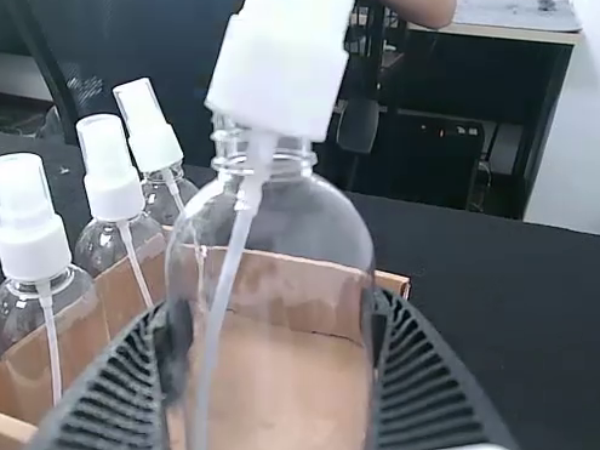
Operator: Tell me which of pixel (487,52) and pixel (312,127) sits nearer to the lens. Use a full sentence.
Robot: Looking at pixel (487,52) and pixel (312,127), the camera sits closer to pixel (312,127).
Operator: What's the depth to pixel (220,296)? Use a full sentence.
Robot: Pixel (220,296) lies at roughly 11.1 centimeters from the camera.
Operator: Tell me how far into the scene pixel (266,440) sits, measured from the camera. Use a full sentence.
Robot: The scene depth at pixel (266,440) is 11.8 centimeters.
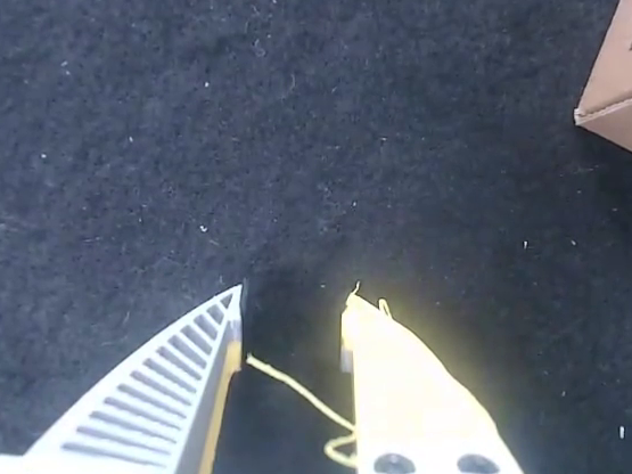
Operator: What's the depth to the black table located at (177,130)? Use a full sentence.
Robot: The black table located at (177,130) lies at roughly 13.5 centimeters from the camera.
Operator: Tell me how far into the scene pixel (334,416) sits, measured from the camera. Use a full sentence.
Robot: The scene depth at pixel (334,416) is 13.7 centimeters.
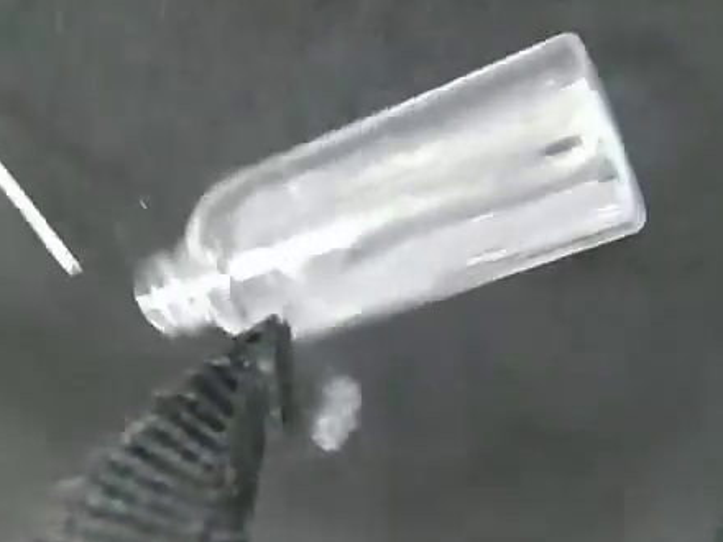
Operator: What's the depth to the uncapped bottle located at (395,189)? Use a full sentence.
Robot: The uncapped bottle located at (395,189) lies at roughly 18.5 centimeters from the camera.
Operator: Tell me how far into the scene pixel (503,105) sits, measured from the camera. Use a full sentence.
Robot: The scene depth at pixel (503,105) is 17.3 centimeters.
